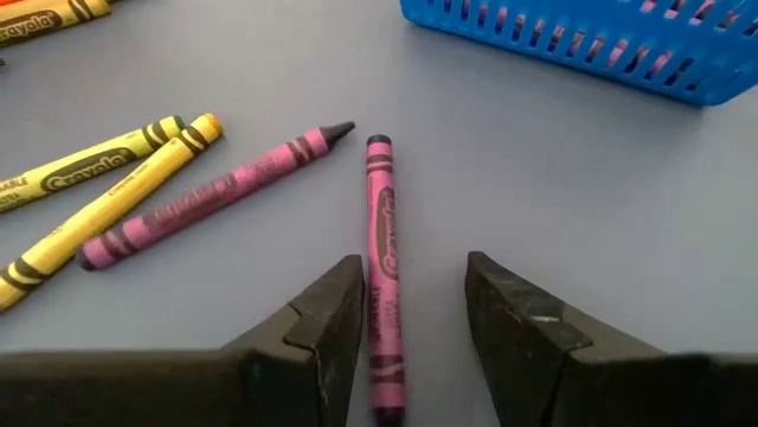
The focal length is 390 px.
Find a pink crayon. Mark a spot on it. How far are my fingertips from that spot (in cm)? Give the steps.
Where the fingertips would meet: pixel (414, 277), depth ≈ 10.9 cm
Pink crayon: pixel (130, 237), depth ≈ 11.3 cm
Ahead = object depth - fingertip depth = 11.3 - 10.9 = 0.4 cm
Right of the fingertips ≈ -8.3 cm
Down from the fingertips ≈ -1.1 cm
Total distance = √(ahead² + right² + down²) = √(0.4² + (-8.3)² + (-1.1)²) = 8.4 cm
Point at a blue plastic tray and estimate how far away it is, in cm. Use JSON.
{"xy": [672, 46], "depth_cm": 12.8}
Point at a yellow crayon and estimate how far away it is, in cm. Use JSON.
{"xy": [25, 274], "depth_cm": 10.7}
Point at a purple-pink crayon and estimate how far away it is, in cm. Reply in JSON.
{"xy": [387, 355], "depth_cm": 9.5}
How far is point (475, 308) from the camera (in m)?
0.099
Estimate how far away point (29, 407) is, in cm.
3.7
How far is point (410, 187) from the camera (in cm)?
12.4
